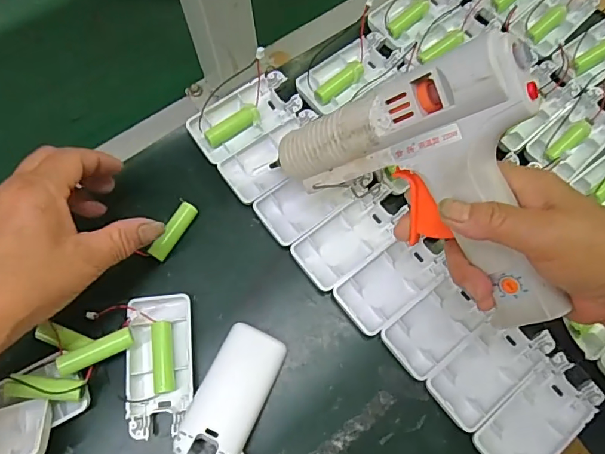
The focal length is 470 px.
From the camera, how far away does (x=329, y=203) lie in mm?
378

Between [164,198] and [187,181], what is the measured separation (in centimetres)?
2.3

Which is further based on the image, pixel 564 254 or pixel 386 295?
pixel 386 295

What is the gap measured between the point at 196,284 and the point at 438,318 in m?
0.19

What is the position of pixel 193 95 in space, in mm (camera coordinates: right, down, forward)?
(-96, -116, 413)

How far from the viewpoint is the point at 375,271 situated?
0.36m

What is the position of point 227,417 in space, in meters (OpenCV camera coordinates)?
(-0.049, 0.125, 0.307)

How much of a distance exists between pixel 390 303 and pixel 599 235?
149 millimetres

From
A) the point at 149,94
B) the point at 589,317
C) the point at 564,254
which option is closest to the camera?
the point at 564,254

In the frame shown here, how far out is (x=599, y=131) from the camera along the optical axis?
15.59 inches

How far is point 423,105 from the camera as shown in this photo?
10.61 inches

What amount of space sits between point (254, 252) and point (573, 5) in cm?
37.3

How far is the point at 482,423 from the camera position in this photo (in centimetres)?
31.8

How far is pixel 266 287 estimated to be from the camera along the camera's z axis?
1.187ft

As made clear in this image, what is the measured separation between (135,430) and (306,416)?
0.12m

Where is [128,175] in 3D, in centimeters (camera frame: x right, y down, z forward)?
(-14.4, -4.3, 38.7)

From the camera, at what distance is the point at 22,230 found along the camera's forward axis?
0.26 metres

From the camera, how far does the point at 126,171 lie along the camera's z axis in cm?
38.8

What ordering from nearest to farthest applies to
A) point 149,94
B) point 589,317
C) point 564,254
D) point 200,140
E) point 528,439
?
1. point 564,254
2. point 589,317
3. point 528,439
4. point 200,140
5. point 149,94

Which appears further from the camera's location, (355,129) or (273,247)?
(273,247)

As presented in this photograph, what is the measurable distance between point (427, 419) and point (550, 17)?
364mm

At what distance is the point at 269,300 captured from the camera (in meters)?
0.36

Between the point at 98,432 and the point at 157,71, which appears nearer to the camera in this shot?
the point at 98,432
